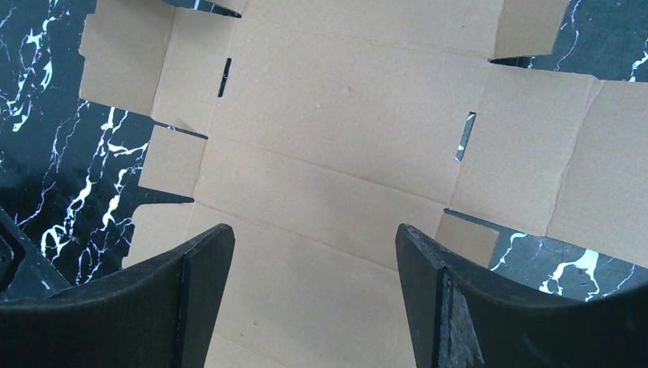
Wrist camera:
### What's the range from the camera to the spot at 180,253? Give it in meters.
0.106 meters

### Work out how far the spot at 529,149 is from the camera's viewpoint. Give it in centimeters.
20.0 centimeters

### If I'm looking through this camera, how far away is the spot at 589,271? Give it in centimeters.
18.9 centimeters

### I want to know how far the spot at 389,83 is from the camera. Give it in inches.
8.9 inches

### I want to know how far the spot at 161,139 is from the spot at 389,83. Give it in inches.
7.2 inches

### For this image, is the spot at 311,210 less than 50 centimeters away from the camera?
yes

